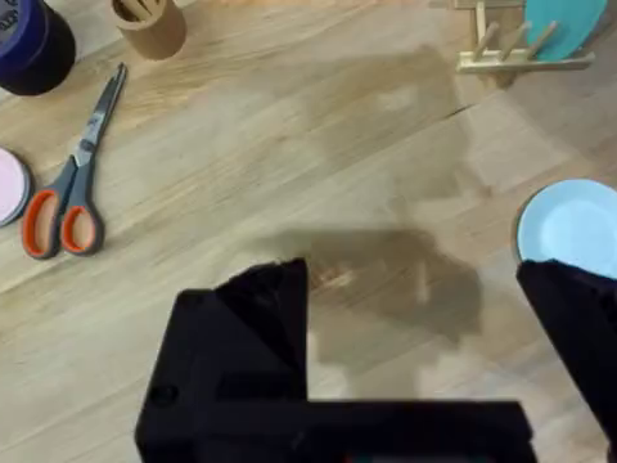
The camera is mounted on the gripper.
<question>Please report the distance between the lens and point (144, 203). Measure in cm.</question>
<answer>Around 46.5 centimeters.</answer>
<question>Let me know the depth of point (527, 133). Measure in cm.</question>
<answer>Around 45.8 centimeters.</answer>
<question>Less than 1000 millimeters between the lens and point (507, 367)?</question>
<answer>Yes.</answer>
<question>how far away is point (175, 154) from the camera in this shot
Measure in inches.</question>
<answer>Around 18.5 inches.</answer>
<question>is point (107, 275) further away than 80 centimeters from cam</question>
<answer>No.</answer>
